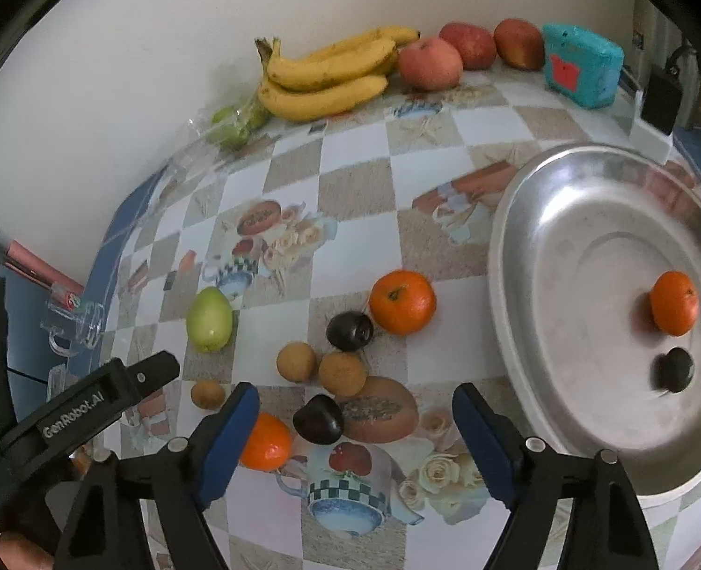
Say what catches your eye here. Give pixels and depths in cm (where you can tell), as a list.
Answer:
- teal box (581, 65)
- orange (402, 301): 14.6 cm
- dark plum (317, 419): 14.2 cm
- metal tray (565, 212): 15.3 cm

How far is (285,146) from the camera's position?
301mm

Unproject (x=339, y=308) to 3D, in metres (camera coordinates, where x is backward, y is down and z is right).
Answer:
(-0.190, 0.016, -0.007)

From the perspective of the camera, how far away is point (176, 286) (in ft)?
0.909

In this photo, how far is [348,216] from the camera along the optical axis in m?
0.221

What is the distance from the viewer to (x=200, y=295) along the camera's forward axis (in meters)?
0.206

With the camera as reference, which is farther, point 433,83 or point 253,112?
point 253,112

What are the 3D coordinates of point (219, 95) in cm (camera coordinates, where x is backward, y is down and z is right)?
(-38.4, -33.7, -22.7)

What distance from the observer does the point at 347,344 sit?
0.516 feet

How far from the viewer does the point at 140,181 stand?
0.524 metres

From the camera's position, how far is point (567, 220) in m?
0.152

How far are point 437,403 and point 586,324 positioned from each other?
0.336 ft

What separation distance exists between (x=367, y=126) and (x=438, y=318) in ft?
0.697

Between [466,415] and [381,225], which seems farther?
[381,225]

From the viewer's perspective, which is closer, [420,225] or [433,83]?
[420,225]

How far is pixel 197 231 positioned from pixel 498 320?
0.318 meters

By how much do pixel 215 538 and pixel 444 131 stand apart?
1.317ft

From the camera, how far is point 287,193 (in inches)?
10.26
